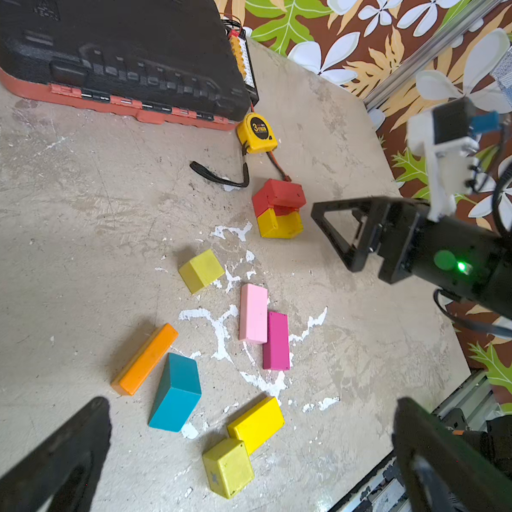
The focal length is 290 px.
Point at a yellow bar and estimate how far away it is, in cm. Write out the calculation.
Position in the image: (256, 423)
Edge pixels: (247, 411), (270, 438)
Span in pixels = √((270 - 247)² + (438 - 411)²) = 35 px
Physical span ≈ 3.5 cm
Distance from the camera = focal length · physical span / span in pixels = 290 · 3.5 / 35 = 29.0 cm
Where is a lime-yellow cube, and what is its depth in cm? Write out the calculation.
Position in the image: (201, 270)
Edge pixels: (184, 282), (218, 260)
Span in pixels = √((218 - 184)² + (282 - 260)²) = 40 px
Physical span ≈ 4.1 cm
Distance from the camera = focal length · physical span / span in pixels = 290 · 4.1 / 40 = 29.7 cm
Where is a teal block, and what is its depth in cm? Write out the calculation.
Position in the image: (176, 393)
Edge pixels: (157, 389), (199, 400)
Span in pixels = √((199 - 157)² + (400 - 389)²) = 43 px
Physical span ≈ 3.7 cm
Distance from the camera = focal length · physical span / span in pixels = 290 · 3.7 / 43 = 25.0 cm
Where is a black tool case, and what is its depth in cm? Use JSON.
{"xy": [118, 48], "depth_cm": 28.5}
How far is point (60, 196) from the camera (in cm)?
26.2
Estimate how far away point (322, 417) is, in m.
0.354
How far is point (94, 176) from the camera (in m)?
0.287
